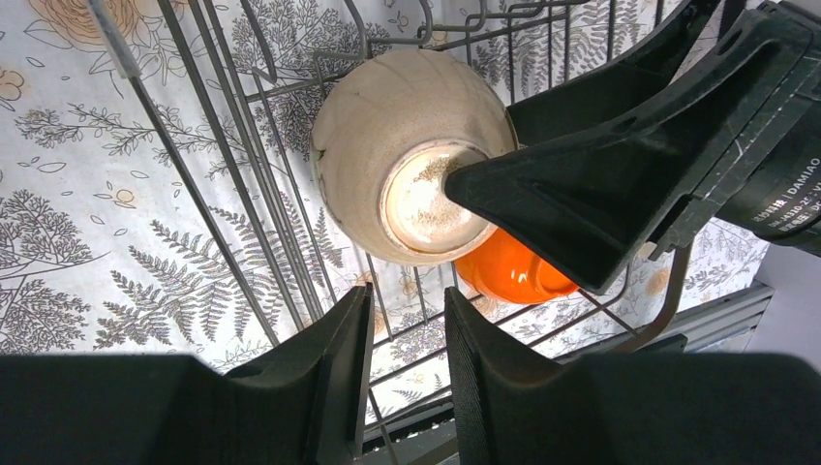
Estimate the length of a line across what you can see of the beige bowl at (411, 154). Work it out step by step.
Real size: about 10.0 cm
Edge pixels: (385, 260), (433, 51)
Size in pixels = sqrt((433 - 385)^2 + (260 - 51)^2) = 214 px
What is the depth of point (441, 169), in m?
0.183
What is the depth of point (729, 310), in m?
0.616
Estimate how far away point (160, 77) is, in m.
0.207
